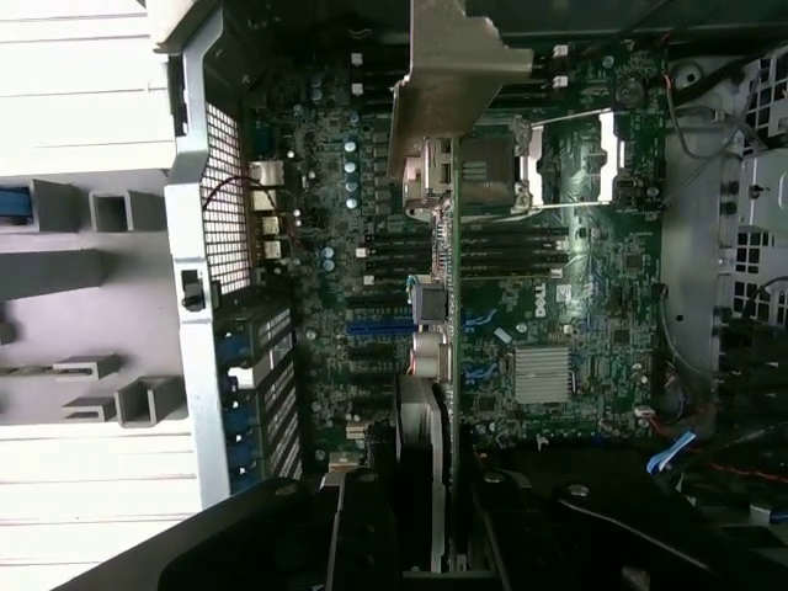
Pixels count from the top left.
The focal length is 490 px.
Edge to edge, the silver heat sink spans 1.7in.
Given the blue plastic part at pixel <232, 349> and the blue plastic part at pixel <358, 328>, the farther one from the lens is the blue plastic part at pixel <358, 328>.
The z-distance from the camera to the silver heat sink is 14.8in.
